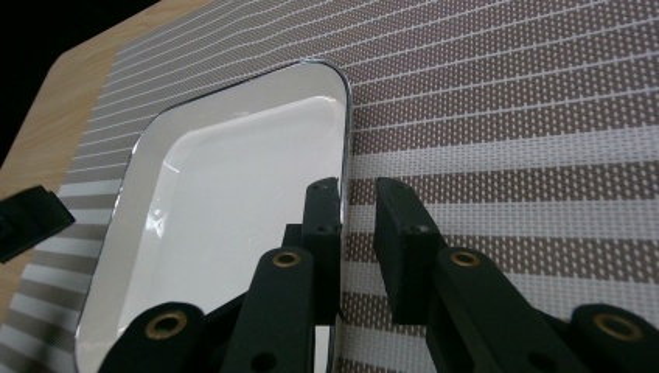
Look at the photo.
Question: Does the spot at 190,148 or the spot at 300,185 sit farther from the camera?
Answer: the spot at 190,148

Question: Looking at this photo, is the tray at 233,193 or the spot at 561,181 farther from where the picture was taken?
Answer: the tray at 233,193

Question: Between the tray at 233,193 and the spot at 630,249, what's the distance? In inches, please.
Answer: ~6.2 inches

